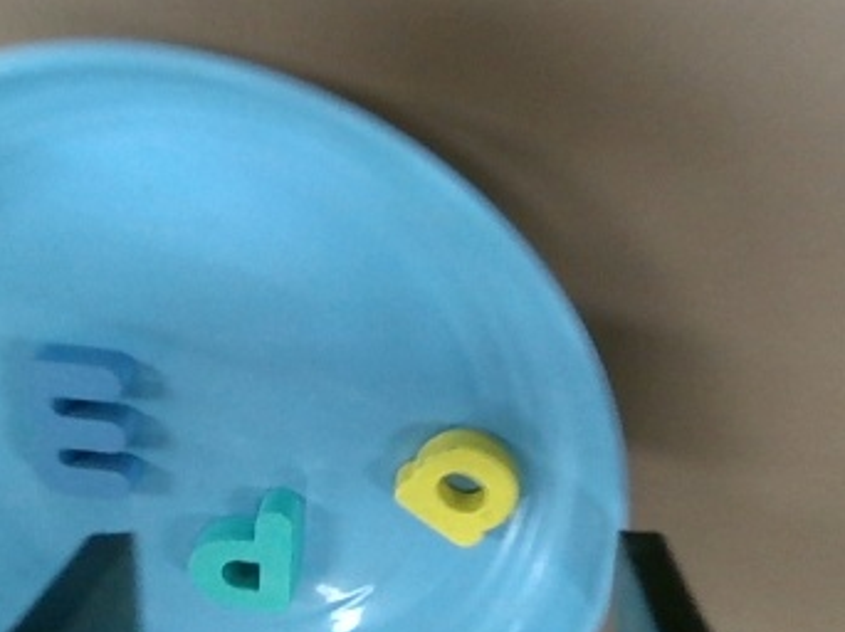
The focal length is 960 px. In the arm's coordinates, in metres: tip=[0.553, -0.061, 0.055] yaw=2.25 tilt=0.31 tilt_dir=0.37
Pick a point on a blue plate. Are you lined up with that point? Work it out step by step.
Blue plate: at (317, 302)
Spot straight below the gripper: (416, 379)
Gap right in the image ≈ -0.022 m
Gap up in the image ≈ 0.019 m
Image right, in the arm's axes = (cos(yaw), sin(yaw)) = (cos(2.25), sin(2.25)) = (-0.628, 0.778)
Image up, in the arm's axes = (-sin(yaw), cos(yaw)) = (-0.778, -0.628)
Move = gap right × image right + gap up × image up = -0.022 × (-0.628, 0.778) + 0.019 × (-0.778, -0.628) = (-0.001, -0.029) m
New position = tip + move = (0.553, -0.061) + (-0.001, -0.029) = (0.552, -0.090) m
Length of the move = √((-0.001)² + (-0.029)²) = 0.029 m
Lined up (within 0.02 m)? 0.029 ≥ 0.02, so no
